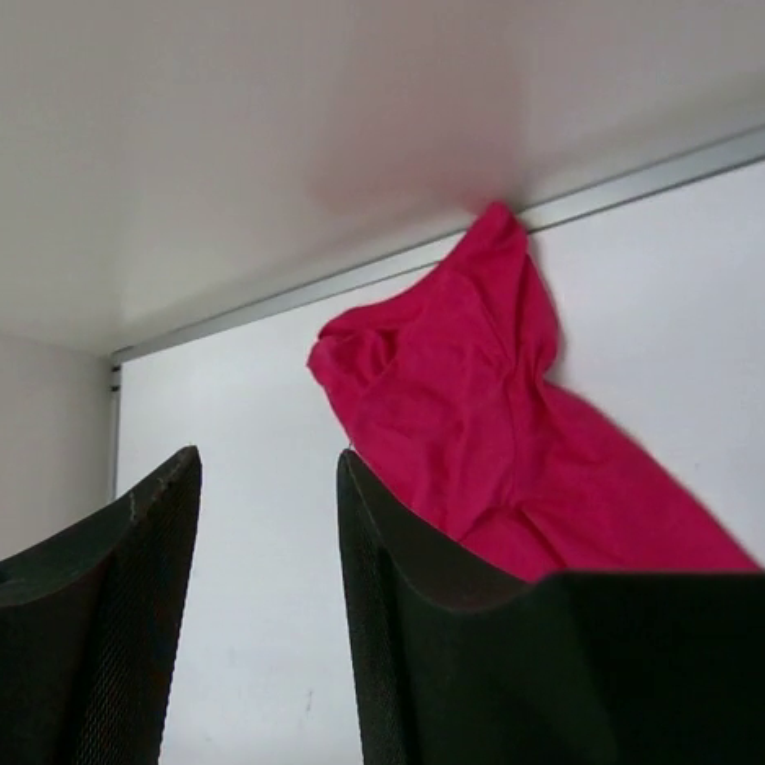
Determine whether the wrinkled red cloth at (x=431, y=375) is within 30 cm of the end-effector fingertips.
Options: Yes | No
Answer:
No
